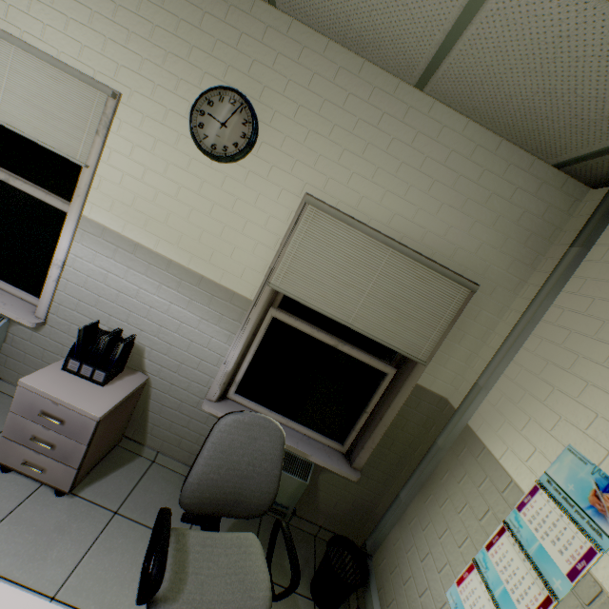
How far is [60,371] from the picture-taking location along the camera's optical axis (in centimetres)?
198

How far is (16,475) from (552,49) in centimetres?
363

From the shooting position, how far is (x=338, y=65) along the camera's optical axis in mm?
1895

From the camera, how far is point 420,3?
1.32 metres

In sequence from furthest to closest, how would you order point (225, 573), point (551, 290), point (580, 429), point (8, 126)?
point (8, 126), point (551, 290), point (225, 573), point (580, 429)

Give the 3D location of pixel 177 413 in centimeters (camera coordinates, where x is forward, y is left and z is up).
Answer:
(243, 102, -87)

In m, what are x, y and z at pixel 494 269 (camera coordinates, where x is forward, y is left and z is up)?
(2.11, -1.32, 0.24)

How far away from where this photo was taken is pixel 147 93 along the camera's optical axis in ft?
6.46

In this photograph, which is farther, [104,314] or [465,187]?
[104,314]

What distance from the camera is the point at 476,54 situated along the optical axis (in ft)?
4.68

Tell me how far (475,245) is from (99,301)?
8.95ft

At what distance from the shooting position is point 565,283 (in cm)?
181

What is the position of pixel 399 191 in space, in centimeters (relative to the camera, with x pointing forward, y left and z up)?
(203, -63, 75)

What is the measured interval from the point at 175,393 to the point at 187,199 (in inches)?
57.9

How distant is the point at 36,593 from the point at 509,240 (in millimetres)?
3383

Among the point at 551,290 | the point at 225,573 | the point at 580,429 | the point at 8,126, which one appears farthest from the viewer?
the point at 8,126

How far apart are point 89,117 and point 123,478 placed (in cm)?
252

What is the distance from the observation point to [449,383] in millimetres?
2297

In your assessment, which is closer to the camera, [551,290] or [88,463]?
[551,290]

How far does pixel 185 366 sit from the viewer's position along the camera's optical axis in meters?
2.35

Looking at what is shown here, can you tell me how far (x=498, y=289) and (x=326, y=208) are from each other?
133 centimetres

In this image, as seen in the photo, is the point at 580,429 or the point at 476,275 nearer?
the point at 580,429

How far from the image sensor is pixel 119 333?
84.0 inches
